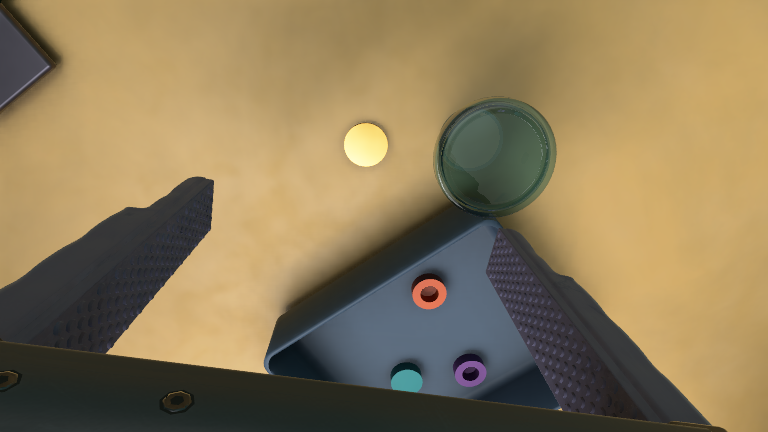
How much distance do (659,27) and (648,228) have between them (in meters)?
0.12

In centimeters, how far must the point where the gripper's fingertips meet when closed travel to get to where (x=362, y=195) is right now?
7.8

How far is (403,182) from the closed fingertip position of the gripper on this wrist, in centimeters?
8.3

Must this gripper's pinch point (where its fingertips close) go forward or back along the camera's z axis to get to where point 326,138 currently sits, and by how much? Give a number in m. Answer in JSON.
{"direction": "forward", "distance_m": 0.063}

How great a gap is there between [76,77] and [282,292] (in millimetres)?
173

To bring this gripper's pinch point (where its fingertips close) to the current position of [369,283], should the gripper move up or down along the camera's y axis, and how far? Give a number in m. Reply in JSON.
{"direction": "down", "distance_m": 0.033}

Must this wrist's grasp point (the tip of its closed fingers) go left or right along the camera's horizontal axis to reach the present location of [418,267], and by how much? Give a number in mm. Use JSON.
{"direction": "right", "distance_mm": 35}

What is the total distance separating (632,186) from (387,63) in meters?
0.17

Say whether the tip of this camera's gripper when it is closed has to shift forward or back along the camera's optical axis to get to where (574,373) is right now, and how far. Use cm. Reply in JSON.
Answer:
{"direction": "back", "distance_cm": 7.7}

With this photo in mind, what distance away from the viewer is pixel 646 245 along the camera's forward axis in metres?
0.30

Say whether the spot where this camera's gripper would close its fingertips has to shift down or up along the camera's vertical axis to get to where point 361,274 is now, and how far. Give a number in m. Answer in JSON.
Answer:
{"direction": "down", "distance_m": 0.030}

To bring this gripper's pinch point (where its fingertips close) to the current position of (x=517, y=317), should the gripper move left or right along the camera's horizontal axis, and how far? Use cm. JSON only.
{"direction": "right", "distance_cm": 6.4}

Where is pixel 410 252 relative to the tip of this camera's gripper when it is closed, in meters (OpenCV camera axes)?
(0.028, 0.015, 0.052)

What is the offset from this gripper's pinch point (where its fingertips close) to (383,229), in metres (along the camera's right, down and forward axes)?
(0.012, 0.003, 0.085)

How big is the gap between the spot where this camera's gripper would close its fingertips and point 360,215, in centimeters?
8.1

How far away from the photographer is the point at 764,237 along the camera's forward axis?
0.31 metres

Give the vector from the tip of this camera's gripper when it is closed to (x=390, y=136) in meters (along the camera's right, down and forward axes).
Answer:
(0.016, -0.053, 0.064)

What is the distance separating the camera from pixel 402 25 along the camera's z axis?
0.824 feet

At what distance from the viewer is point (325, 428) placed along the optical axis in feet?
0.22

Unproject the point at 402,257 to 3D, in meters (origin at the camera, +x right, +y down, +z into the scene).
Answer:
(0.011, 0.024, 0.261)
